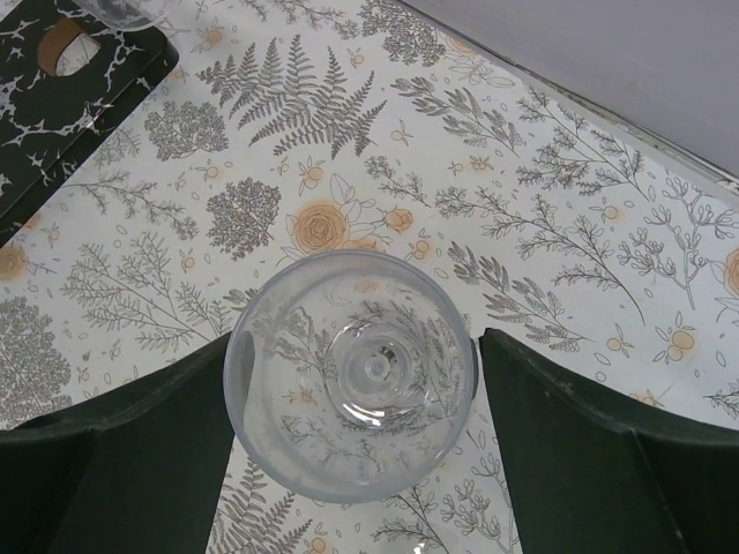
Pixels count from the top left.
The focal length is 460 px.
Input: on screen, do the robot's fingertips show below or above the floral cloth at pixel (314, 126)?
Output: below
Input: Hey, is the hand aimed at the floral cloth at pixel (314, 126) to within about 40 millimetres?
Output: no
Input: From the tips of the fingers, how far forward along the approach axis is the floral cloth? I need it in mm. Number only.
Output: 232
